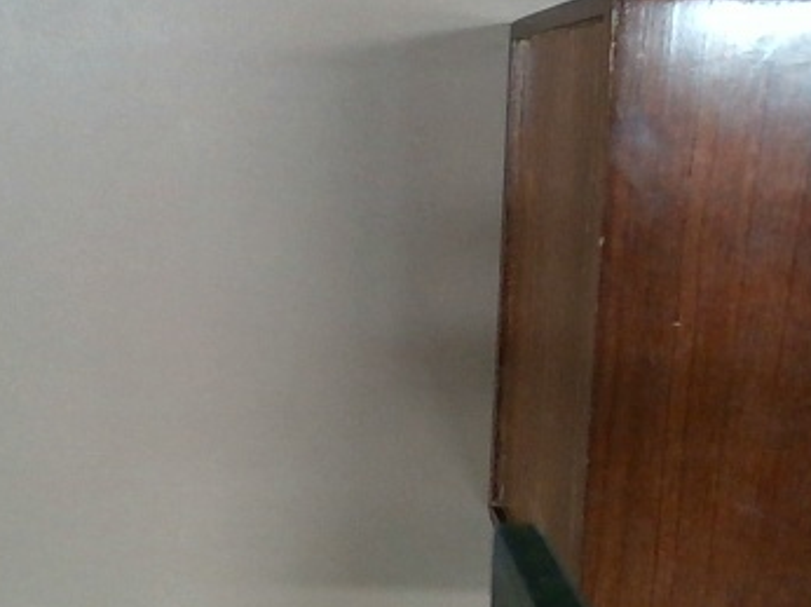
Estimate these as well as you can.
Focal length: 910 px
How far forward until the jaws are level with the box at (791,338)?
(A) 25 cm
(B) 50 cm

A

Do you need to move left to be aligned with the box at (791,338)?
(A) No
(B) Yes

A

